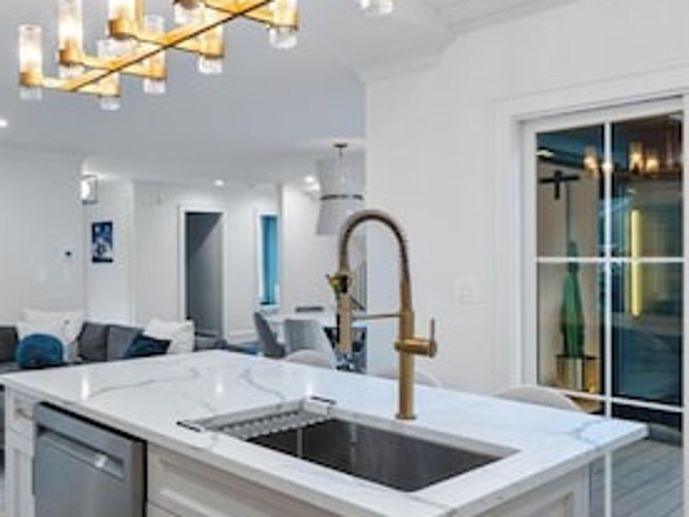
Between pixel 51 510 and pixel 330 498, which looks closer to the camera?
pixel 330 498

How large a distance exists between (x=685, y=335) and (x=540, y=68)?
1.29 meters

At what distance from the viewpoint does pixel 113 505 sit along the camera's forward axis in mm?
1803

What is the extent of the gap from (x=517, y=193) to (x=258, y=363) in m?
1.55

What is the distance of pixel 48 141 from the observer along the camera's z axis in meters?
6.36

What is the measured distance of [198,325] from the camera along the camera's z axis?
11049mm

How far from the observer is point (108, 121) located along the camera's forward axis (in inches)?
218

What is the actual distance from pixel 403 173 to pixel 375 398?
196cm

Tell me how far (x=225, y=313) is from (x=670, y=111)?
8.45m

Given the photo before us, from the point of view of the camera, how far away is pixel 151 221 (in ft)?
32.3

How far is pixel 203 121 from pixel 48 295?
110 inches

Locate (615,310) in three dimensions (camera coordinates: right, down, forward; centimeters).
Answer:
(116, 23, 332)

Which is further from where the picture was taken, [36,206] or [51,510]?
[36,206]

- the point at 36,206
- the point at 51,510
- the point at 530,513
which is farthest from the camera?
the point at 36,206

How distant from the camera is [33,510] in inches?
88.1

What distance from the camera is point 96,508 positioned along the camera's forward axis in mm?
1867

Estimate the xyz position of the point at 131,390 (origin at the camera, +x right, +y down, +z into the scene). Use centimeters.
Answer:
(-67, 41, 214)

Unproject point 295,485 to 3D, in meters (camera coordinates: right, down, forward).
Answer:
(-0.10, 0.43, 1.34)

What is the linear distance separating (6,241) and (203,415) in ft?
18.5

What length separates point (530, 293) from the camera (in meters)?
3.54

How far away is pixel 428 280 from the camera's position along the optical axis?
380 cm

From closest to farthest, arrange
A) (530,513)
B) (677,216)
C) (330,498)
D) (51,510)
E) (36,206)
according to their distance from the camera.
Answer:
1. (330,498)
2. (530,513)
3. (51,510)
4. (677,216)
5. (36,206)
